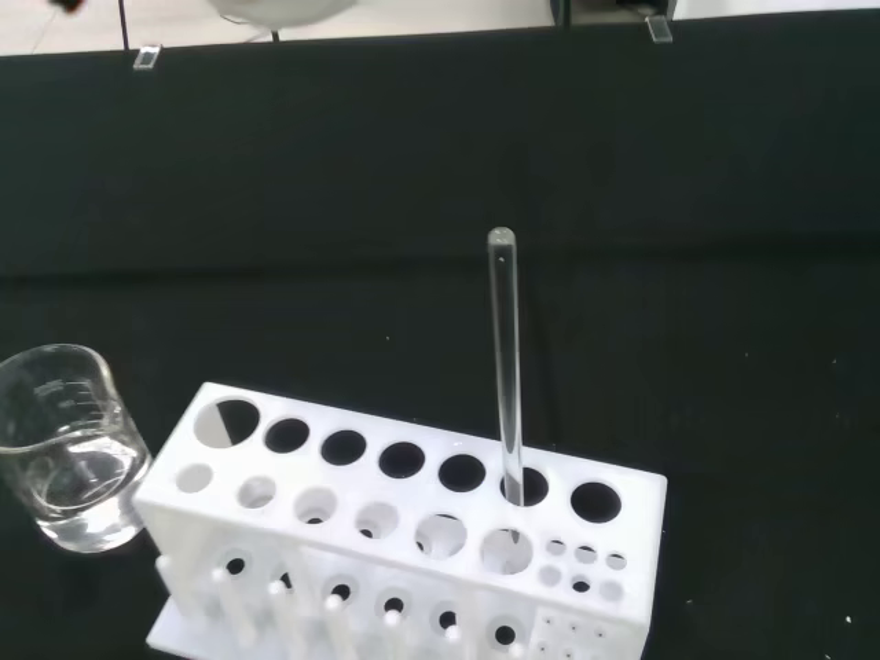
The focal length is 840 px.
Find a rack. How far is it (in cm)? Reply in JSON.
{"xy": [413, 550], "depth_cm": 34.7}
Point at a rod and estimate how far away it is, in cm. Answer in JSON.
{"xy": [506, 365], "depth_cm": 28.7}
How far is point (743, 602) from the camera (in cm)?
42.0
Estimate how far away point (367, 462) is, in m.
0.379
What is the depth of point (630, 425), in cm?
49.6
